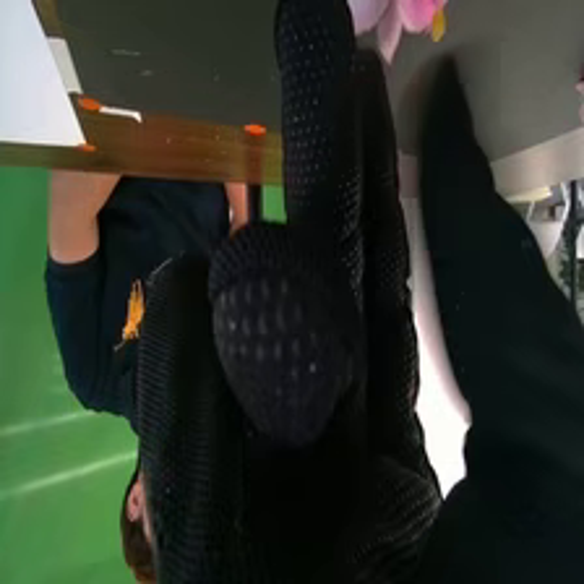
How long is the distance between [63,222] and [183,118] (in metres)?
0.515

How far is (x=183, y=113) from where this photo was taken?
23.1cm

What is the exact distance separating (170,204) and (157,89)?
54.7cm

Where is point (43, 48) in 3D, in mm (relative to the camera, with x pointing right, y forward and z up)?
(-135, 156, 73)

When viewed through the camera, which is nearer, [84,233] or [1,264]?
[84,233]

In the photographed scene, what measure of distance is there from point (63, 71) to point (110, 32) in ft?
0.165

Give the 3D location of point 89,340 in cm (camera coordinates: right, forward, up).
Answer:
(-44.6, 63.6, -6.1)

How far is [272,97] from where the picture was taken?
22.0 centimetres

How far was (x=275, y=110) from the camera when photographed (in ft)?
0.785

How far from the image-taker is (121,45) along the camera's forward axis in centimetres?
16.0

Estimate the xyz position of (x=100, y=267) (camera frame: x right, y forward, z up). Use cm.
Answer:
(-42.7, 64.3, 2.9)

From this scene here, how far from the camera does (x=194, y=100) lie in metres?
0.216

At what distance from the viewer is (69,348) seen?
2.050 ft

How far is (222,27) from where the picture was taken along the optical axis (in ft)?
0.503

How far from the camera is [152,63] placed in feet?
0.579

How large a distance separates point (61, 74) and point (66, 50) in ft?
0.082

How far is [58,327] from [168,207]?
0.873 ft

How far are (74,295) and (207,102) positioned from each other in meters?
0.569

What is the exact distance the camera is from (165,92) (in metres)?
0.204
